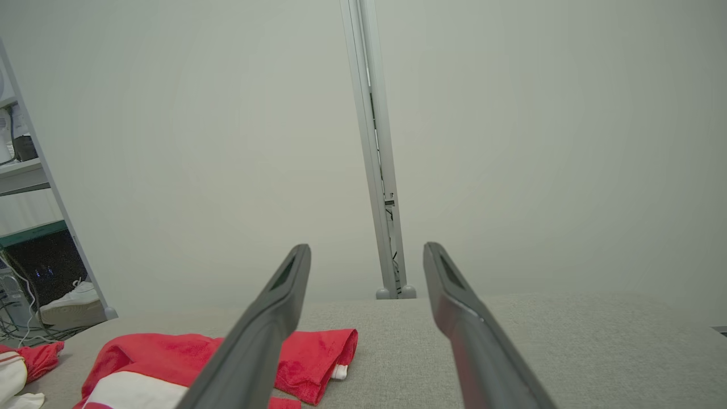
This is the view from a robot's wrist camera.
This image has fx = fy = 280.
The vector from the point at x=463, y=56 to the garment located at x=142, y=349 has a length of 71.2 cm.
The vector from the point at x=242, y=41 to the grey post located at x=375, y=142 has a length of 38.4 cm.
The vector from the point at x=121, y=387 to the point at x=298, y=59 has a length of 66.0 cm.
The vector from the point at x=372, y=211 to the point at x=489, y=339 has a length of 64.4 cm.
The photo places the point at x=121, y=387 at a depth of 22.5 cm.
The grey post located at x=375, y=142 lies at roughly 66.5 cm from the camera.
